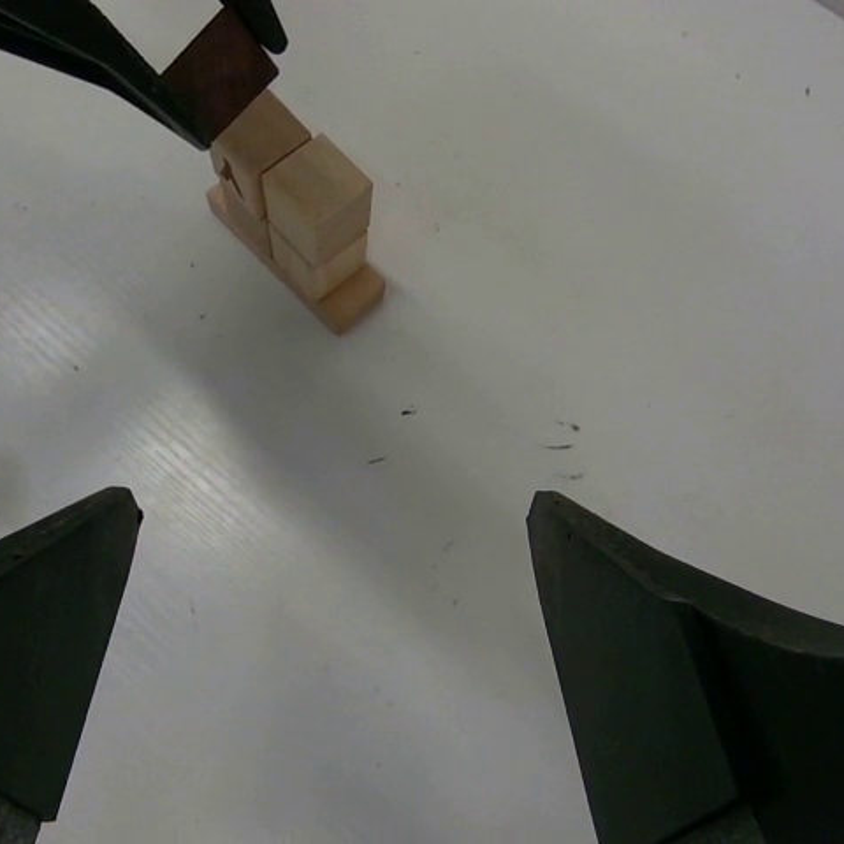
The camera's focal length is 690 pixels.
the cube located at (x=264, y=132) horizontal offset from tool tip: Left by 2.9 cm
the maroon block located at (x=222, y=71) ahead of fingertips along the gripper's axis: 12.1 cm
lateral correction for the maroon block located at (x=222, y=71): Left by 3.4 cm
end effector to the cube located at (x=264, y=132) axial: 16.3 cm
